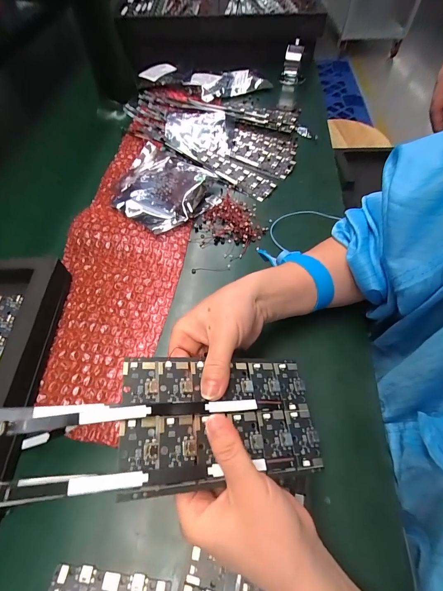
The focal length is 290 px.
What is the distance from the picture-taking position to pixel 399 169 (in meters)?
0.213

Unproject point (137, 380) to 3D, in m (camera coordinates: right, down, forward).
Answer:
(-0.053, 0.054, 0.186)

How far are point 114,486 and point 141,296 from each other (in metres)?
0.191

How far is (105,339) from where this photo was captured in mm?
286

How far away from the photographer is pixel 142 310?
30.3 centimetres

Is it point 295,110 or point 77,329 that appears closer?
point 77,329

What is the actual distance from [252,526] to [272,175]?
398 millimetres

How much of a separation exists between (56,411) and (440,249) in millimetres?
259

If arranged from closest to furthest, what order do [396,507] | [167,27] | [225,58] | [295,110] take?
[396,507], [295,110], [167,27], [225,58]

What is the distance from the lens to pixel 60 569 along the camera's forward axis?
199mm

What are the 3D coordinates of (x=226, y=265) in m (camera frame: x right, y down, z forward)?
(0.006, -0.035, 0.340)

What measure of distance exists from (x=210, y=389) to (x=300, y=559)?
0.095m

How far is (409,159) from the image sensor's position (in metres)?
0.215

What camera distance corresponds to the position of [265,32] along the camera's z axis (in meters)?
0.578

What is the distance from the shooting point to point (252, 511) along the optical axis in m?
0.154

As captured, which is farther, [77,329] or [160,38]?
[160,38]

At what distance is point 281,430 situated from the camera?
0.660ft

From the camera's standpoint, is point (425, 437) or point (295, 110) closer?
point (425, 437)

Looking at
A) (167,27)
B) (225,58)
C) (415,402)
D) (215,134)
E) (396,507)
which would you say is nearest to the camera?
(415,402)

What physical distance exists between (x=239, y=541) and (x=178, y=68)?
0.713 meters

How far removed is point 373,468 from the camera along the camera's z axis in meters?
0.270

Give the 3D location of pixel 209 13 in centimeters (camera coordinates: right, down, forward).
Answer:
(-2.4, -54.8, 57.2)

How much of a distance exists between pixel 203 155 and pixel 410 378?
381 mm
